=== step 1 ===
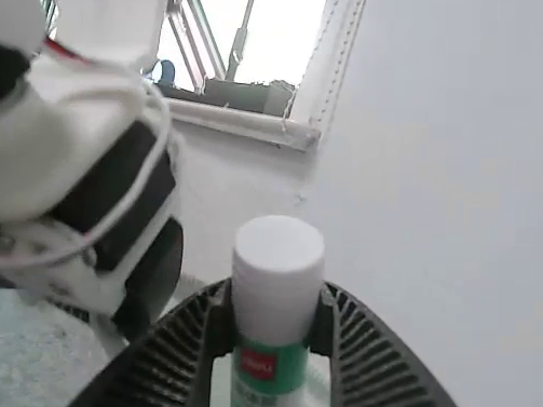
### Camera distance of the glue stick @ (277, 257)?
11.4 centimetres.

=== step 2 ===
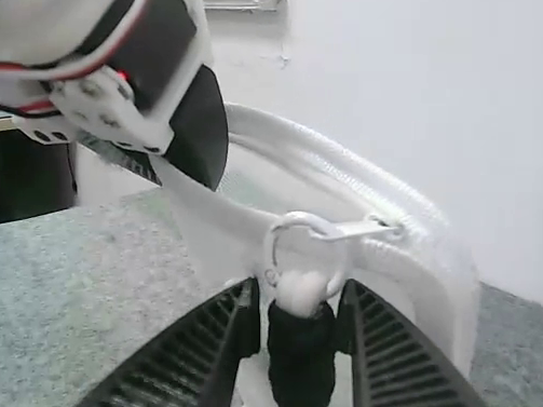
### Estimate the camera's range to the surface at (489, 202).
48.3 centimetres.

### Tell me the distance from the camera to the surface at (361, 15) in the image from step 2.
53.0 centimetres.

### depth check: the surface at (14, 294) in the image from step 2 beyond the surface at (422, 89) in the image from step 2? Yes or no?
No.

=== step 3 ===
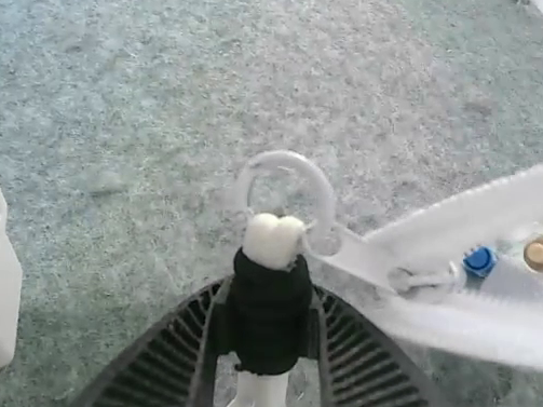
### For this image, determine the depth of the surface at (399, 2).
38.5 centimetres.

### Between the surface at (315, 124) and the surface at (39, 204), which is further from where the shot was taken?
The surface at (315, 124).

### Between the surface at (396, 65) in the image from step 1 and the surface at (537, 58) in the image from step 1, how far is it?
14.9 centimetres.

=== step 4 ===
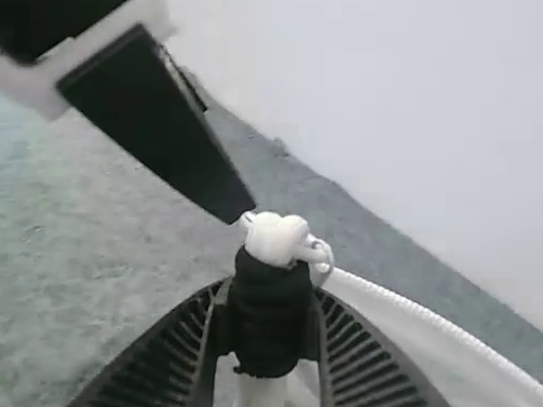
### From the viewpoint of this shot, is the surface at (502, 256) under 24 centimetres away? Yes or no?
No.

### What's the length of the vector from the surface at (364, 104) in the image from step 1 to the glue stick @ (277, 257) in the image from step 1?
48.0 centimetres.

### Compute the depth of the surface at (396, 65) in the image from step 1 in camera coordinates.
54.2 centimetres.

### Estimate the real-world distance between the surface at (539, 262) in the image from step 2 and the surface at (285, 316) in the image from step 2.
42.1 centimetres.

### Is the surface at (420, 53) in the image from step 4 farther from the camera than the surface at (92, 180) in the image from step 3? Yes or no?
Yes.

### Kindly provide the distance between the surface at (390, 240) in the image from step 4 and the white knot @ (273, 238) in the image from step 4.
41.5 centimetres.

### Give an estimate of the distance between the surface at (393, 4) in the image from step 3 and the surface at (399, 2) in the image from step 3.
0.7 centimetres.

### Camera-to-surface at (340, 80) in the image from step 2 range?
57.8 centimetres.

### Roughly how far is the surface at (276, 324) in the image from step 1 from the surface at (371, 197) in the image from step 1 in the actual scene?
44.0 centimetres.

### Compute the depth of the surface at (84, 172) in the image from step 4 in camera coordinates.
46.3 centimetres.

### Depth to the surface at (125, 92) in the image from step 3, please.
28.4 centimetres.

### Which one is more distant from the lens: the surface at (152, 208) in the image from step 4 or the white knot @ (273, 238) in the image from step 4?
The surface at (152, 208) in the image from step 4.

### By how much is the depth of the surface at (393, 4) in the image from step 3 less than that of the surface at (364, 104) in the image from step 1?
18.2 centimetres.

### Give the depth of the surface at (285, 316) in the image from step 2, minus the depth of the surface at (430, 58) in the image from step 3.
-23.6 centimetres.

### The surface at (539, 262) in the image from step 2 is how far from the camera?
45.8 centimetres.

